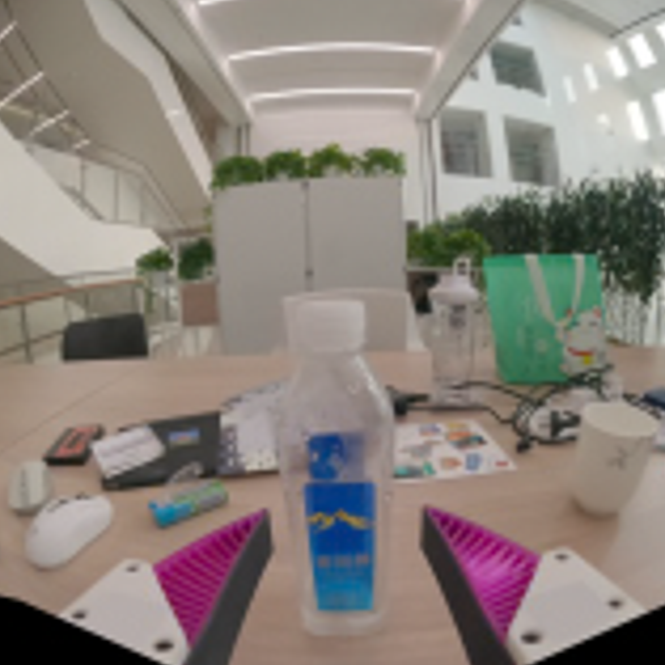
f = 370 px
> Compare the depth of the white cup near [616, 455] and the wooden table near [340, 654]; which is closer to the camera?
The wooden table.
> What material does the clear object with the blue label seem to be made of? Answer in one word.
Plastic
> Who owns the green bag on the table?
I can't tell from the photo who owns the green bag.
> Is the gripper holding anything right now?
No, its jaws are open on either side of a bottle and don't appear to be gripping it.
